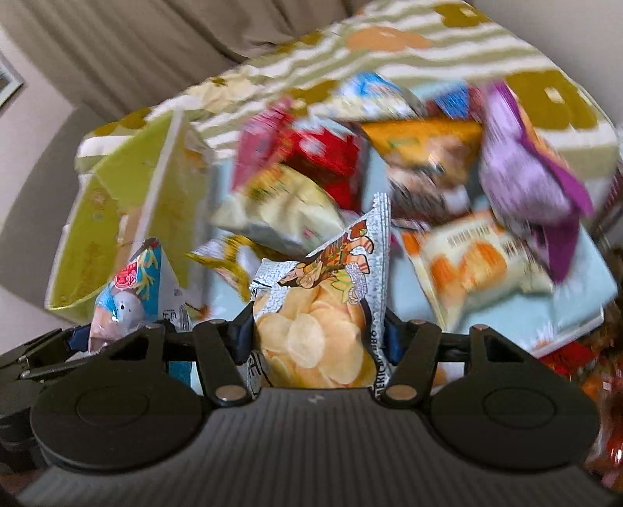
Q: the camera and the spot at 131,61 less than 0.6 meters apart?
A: no
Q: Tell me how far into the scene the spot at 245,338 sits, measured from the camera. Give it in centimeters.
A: 10.7 centimeters
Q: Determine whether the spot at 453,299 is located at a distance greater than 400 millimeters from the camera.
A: no
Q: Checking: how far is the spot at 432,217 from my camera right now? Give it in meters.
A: 0.245 meters
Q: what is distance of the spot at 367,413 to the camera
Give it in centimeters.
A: 5.1 centimeters
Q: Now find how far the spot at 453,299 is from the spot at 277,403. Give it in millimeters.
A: 188 millimeters
